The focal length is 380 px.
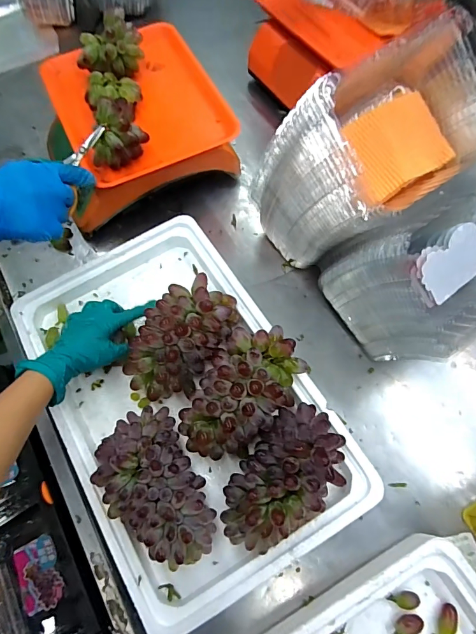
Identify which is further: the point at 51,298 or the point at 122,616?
the point at 51,298

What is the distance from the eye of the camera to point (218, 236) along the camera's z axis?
2.118 feet

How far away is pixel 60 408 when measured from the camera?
0.464 m

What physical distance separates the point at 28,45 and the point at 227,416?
1.319 metres

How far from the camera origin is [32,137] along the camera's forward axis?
2.529 ft

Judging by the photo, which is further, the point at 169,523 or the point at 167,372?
the point at 167,372

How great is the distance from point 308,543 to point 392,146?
1.479 feet

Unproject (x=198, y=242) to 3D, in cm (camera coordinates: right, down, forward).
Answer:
(-6.1, -10.8, 57.4)

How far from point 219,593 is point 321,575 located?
0.131m

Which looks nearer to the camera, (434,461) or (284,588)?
(284,588)

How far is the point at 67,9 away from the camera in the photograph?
35.81 inches

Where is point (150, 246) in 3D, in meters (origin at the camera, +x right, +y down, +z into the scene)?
(-0.139, -0.107, 0.595)

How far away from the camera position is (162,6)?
39.87 inches

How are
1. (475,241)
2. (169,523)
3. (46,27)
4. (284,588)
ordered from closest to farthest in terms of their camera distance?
(169,523) → (284,588) → (475,241) → (46,27)

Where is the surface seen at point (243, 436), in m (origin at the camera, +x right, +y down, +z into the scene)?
(0.005, 0.137, 0.421)

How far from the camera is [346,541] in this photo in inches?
17.73

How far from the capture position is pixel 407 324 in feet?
1.574

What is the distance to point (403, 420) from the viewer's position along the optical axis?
512mm

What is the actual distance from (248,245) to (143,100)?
28.2cm

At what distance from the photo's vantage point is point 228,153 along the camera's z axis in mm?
645

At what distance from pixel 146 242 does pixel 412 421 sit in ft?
1.507

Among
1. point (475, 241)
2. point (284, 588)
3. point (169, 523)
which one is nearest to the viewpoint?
point (169, 523)

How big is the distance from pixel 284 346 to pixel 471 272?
0.236 m
